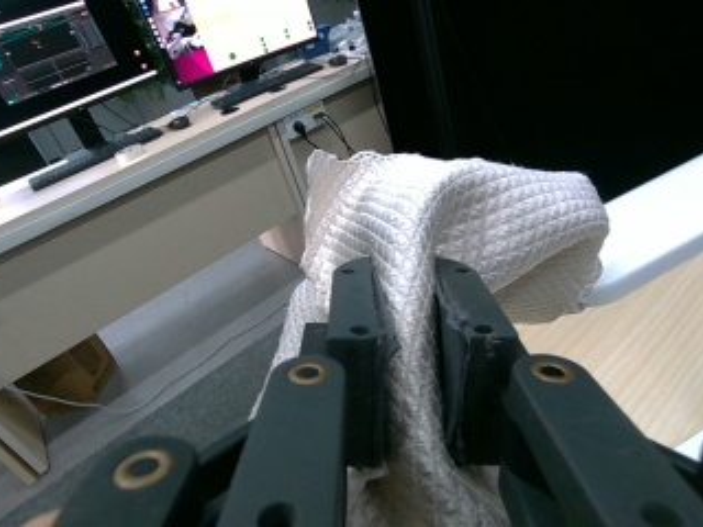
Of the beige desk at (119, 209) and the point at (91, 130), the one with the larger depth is the point at (91, 130).
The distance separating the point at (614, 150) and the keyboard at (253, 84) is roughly 1.30 metres.
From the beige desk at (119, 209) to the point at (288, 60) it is 1.03 metres.
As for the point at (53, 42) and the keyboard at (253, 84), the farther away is the keyboard at (253, 84).
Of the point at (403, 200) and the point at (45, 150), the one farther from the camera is the point at (45, 150).
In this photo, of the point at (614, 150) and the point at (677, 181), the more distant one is the point at (614, 150).
